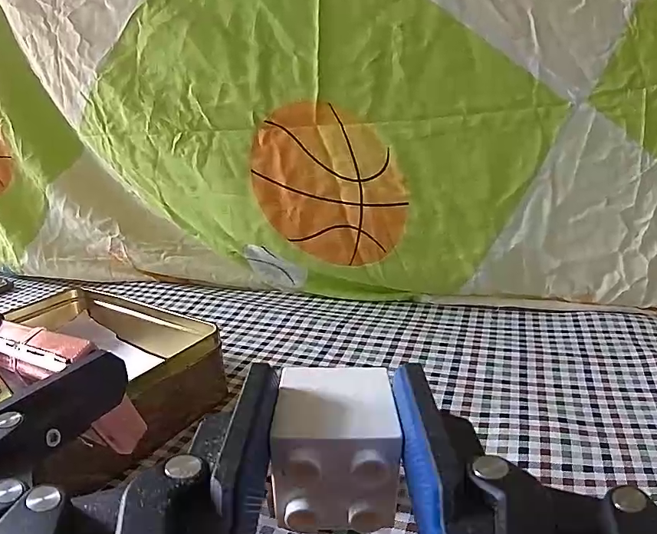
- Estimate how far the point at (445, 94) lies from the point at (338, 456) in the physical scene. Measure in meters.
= 0.371
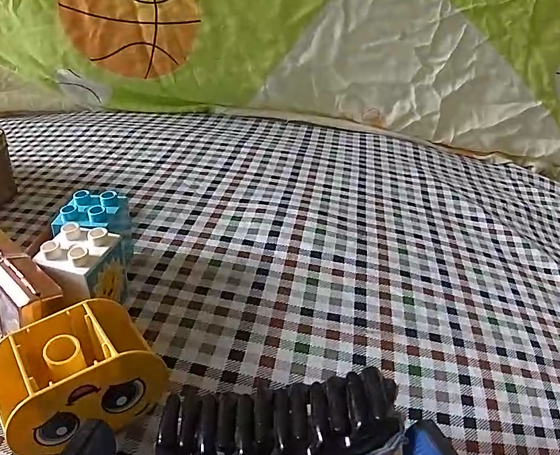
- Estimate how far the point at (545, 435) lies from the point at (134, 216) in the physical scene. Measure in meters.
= 0.270
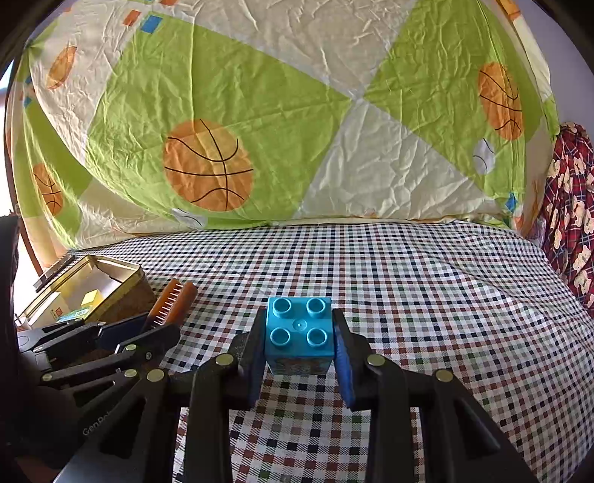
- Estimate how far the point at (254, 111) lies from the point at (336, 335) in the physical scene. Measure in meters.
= 0.317
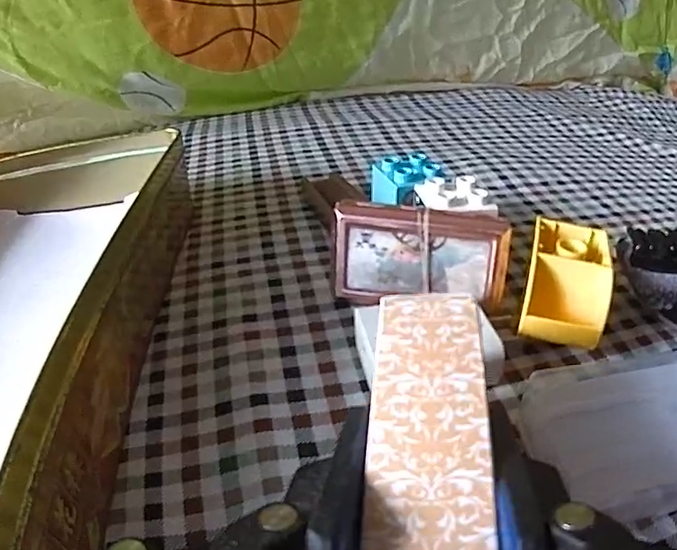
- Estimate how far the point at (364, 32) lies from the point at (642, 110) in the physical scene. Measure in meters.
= 0.326
